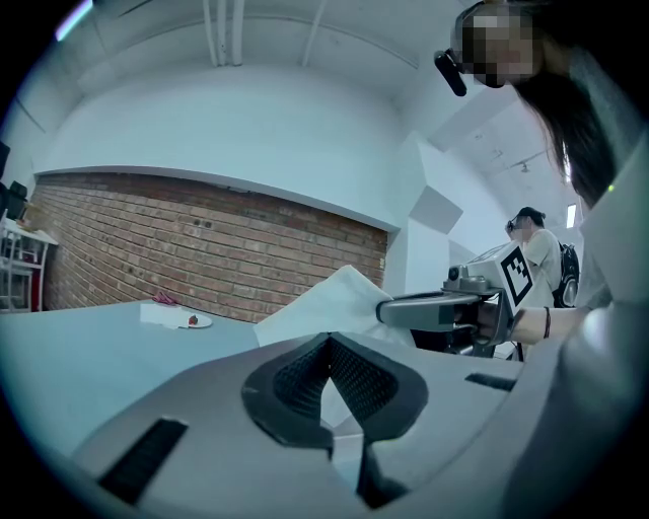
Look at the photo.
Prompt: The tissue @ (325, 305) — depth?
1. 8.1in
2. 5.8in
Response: 2.

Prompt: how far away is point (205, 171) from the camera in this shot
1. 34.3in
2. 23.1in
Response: 2.

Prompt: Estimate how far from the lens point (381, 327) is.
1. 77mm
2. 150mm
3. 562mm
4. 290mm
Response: 2.

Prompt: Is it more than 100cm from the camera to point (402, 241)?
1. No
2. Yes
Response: 1.

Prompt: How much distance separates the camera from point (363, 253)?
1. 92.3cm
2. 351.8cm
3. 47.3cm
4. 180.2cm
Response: 1.

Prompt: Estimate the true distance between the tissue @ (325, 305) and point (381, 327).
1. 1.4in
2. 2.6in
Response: 2.

